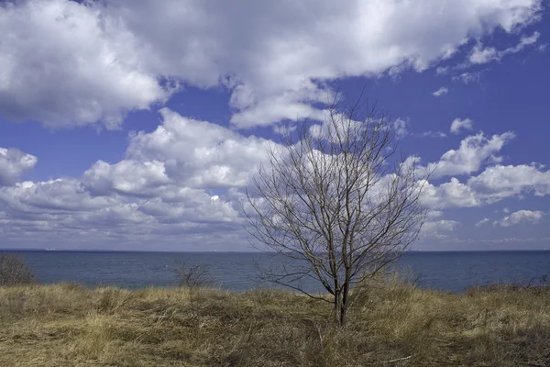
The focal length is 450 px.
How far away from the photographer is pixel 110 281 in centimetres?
3822

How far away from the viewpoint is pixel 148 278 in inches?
1674

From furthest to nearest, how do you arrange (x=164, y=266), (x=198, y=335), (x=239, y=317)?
(x=164, y=266) > (x=239, y=317) > (x=198, y=335)

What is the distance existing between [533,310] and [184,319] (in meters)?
8.95

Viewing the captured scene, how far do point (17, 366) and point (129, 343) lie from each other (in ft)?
6.39

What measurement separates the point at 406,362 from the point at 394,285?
6.95 m

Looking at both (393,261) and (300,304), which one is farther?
(300,304)

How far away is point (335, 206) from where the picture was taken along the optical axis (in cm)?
947

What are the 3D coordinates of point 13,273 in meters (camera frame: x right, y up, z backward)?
(-15.00, -5.18, -26.00)

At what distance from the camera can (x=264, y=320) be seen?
10383 millimetres

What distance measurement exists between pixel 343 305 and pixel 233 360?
3.13m

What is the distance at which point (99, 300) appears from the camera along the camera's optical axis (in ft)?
44.0

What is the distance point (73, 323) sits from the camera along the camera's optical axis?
9.73m

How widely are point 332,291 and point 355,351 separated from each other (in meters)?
2.56

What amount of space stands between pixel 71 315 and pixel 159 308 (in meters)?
2.14

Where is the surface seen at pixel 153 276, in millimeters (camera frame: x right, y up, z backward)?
(-12134, -9295, -45312)

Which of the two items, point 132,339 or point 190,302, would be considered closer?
point 132,339

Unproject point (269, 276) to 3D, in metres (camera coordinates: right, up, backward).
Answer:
(-0.11, -2.11, -10.28)

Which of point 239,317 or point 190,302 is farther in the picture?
point 190,302

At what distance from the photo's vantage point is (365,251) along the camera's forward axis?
9422 mm

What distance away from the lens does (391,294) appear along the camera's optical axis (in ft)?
44.1

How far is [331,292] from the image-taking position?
959cm

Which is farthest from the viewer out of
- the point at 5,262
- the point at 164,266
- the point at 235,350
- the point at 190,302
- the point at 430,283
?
the point at 164,266
